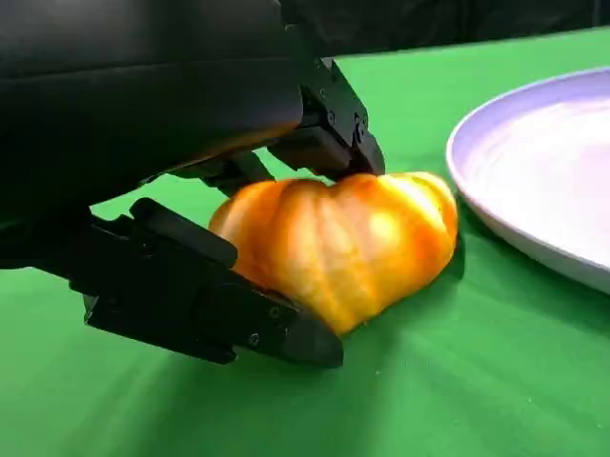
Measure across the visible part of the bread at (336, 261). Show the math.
Real size ≈ 5.2 cm
Opposite edges: (330, 185), (342, 334)
Apparent size = √((342 - 330)² + (334 - 185)²) = 149 px
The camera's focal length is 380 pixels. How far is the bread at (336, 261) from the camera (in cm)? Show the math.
Depth = focal length × real size / apparent size = 380 × 5.2 / 149 = 13.3 cm
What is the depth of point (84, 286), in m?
0.077
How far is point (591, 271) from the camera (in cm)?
11.3
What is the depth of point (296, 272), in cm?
12.1
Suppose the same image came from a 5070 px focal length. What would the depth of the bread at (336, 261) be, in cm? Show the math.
Depth = focal length × real size / apparent size = 5070 × 5.2 / 149 = 176.9 cm
